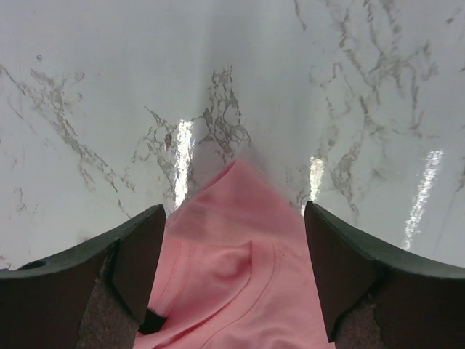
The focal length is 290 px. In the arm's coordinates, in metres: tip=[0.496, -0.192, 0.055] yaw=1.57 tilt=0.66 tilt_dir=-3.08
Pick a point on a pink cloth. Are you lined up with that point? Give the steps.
Pink cloth: at (235, 286)
Spot straight below the gripper: (235, 199)
Offset right in the picture ≈ -0.001 m
Offset up in the picture ≈ -0.061 m
Picture right, in the arm's axes = (cos(yaw), sin(yaw)) = (cos(1.57), sin(1.57)) = (0.001, 1.000)
Picture up, in the arm's axes = (-sin(yaw), cos(yaw)) = (-1.000, 0.001)
Move = offset right × picture right + offset up × picture up = -0.001 × (0.001, 1.000) + (-0.061) × (-1.000, 0.001) = (0.061, -0.001) m
New position = tip + move = (0.496, -0.192) + (0.061, -0.001) = (0.557, -0.193) m
Length of the move = √(0.061² + (-0.001)²) = 0.061 m
Lined up (within 0.02 m)? 0.061 ≥ 0.02, so no
